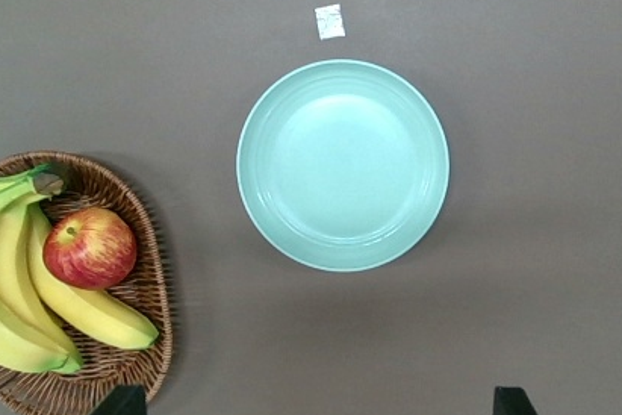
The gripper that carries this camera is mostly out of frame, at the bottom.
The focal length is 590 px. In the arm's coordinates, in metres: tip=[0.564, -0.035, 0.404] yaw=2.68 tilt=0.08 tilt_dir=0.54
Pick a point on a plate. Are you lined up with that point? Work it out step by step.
Plate: pixel (342, 155)
Where the gripper would land: (365, 178)
Offset right in the picture ≈ -0.022 m
Offset up in the picture ≈ 0.024 m
Picture right, in the arm's axes = (cos(yaw), sin(yaw)) = (cos(2.68), sin(2.68)) = (-0.895, 0.445)
Picture up, in the arm's axes = (-sin(yaw), cos(yaw)) = (-0.445, -0.895)
Move = offset right × picture right + offset up × picture up = -0.022 × (-0.895, 0.445) + 0.024 × (-0.445, -0.895) = (0.009, -0.031) m
Goal = tip + move = (0.564, -0.035) + (0.009, -0.031) = (0.573, -0.066) m
Distance to move = √(0.009² + (-0.031)²) = 0.032 m
Lined up (within 0.02 m)? 0.032 ≥ 0.02, so no
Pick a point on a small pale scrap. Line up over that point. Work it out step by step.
Small pale scrap: pixel (329, 15)
Where the gripper would land: (365, 178)
Offset right in the picture ≈ -0.032 m
Offset up in the picture ≈ 0.154 m
Picture right, in the arm's axes = (cos(yaw), sin(yaw)) = (cos(2.68), sin(2.68)) = (-0.895, 0.445)
Picture up, in the arm's axes = (-sin(yaw), cos(yaw)) = (-0.445, -0.895)
Move = offset right × picture right + offset up × picture up = -0.032 × (-0.895, 0.445) + 0.154 × (-0.445, -0.895) = (-0.040, -0.152) m
Goal = tip + move = (0.564, -0.035) + (-0.040, -0.152) = (0.524, -0.187) m
Distance to move = √((-0.040)² + (-0.152)²) = 0.157 m
Lined up already (within 0.02 m)? 0.157 ≥ 0.02, so no
